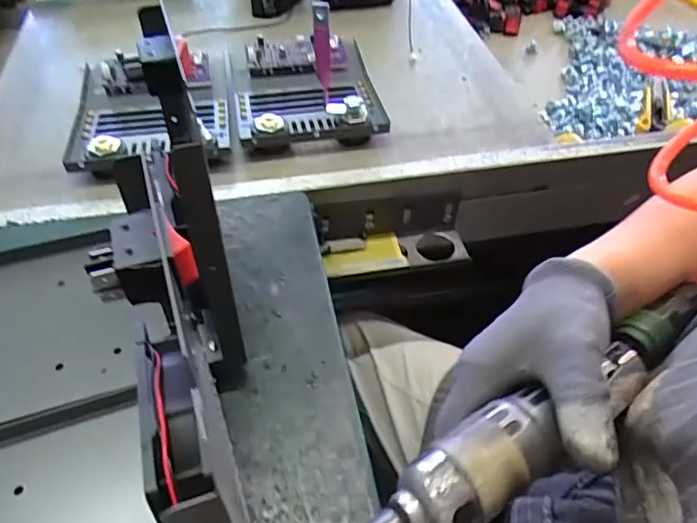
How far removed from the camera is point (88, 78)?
595 mm

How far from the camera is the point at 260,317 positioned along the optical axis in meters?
0.401

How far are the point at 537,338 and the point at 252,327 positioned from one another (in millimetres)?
203

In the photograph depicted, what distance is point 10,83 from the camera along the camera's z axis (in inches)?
25.47

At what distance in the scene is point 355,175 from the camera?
0.521 m

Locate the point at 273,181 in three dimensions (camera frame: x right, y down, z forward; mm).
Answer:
(-71, -76, 513)

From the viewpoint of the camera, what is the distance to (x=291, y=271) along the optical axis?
43.8 cm

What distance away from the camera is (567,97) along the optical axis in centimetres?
73.9

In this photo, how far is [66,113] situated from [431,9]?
51.4cm

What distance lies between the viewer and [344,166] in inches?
21.33

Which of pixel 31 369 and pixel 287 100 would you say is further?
pixel 287 100

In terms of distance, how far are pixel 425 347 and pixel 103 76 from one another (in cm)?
45.4

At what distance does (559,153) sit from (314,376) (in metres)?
0.350

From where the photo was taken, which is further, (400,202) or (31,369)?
(400,202)

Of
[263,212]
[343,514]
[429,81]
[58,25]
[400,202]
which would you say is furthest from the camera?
[58,25]

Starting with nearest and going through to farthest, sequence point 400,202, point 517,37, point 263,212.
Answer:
point 263,212 < point 400,202 < point 517,37

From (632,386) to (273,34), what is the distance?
0.667m

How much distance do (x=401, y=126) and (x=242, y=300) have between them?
0.890ft

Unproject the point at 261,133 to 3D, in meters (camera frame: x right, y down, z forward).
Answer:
(-0.085, -0.125, 0.527)

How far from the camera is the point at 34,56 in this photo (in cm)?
67.9

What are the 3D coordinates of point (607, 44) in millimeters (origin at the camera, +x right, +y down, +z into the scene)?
(402, -336, 837)

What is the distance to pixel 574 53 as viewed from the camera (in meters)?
0.841

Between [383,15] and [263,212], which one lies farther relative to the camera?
[383,15]
